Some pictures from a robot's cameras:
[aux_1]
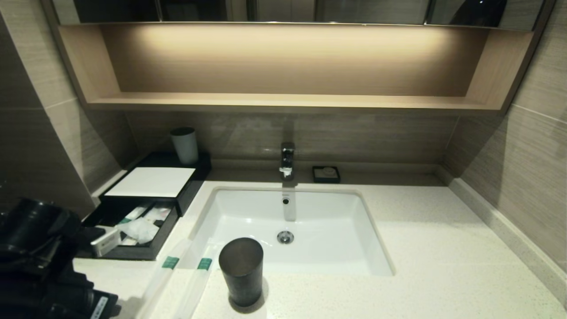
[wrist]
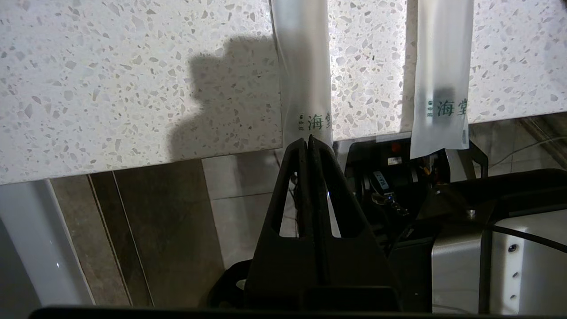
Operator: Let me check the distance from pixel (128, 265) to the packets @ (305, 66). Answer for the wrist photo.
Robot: 55.2 cm
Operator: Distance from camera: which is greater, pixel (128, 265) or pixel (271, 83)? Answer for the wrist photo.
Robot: pixel (128, 265)
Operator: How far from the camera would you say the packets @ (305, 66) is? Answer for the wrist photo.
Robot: 15.6 cm
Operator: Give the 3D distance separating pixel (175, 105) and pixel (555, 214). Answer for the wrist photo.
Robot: 38.4 cm
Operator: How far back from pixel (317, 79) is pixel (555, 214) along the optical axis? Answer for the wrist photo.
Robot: 14.0 cm
